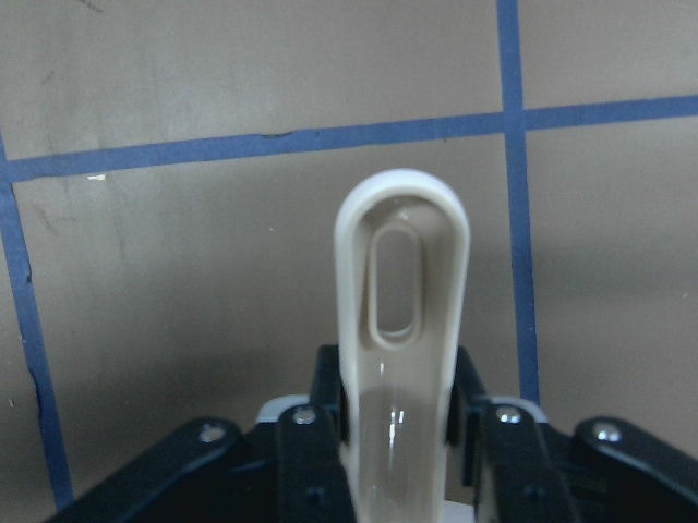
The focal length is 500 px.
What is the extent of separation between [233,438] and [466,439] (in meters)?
0.06

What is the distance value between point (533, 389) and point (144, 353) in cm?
19.1

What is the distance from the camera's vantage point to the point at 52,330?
0.24 metres

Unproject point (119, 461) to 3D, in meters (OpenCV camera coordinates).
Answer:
(-0.116, 0.100, 0.249)

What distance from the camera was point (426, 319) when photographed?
14.7 centimetres

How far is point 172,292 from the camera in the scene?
0.24 metres

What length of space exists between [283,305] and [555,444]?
15.8cm

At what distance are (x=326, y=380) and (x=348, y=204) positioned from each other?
46 millimetres

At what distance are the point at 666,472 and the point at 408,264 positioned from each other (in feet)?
0.51

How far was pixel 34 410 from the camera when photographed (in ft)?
0.80

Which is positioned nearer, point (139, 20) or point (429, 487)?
point (429, 487)

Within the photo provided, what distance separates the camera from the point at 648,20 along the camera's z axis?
236 millimetres

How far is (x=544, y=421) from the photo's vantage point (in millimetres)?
110

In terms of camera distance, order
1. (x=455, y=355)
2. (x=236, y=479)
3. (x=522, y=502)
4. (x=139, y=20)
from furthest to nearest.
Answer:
(x=139, y=20), (x=455, y=355), (x=236, y=479), (x=522, y=502)

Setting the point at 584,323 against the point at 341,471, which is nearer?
the point at 341,471

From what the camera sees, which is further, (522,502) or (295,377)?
(295,377)

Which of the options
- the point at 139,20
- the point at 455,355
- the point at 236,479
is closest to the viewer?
the point at 236,479

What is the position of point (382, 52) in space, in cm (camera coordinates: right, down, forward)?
(1.3, -9.6, 23.3)

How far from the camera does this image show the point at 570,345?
24.9 centimetres

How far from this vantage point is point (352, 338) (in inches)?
5.30

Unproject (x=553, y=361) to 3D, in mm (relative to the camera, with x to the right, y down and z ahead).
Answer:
(99, 50, 249)

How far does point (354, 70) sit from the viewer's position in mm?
233

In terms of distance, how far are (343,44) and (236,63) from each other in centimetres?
5.0
